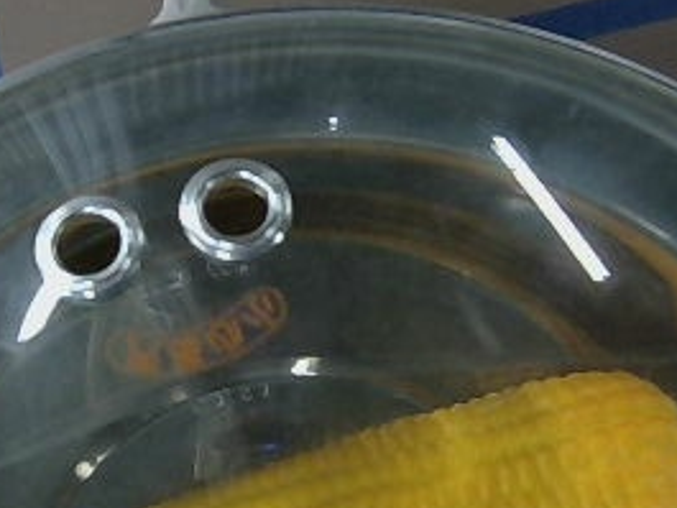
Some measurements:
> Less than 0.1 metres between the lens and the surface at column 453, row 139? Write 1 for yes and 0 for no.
0
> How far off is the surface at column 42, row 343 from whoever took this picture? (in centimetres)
22 centimetres
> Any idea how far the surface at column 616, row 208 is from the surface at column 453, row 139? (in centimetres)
3 centimetres
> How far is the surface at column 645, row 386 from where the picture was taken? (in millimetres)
234 millimetres
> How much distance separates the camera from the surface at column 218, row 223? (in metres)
0.22 metres
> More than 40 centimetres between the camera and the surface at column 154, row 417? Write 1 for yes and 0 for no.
0
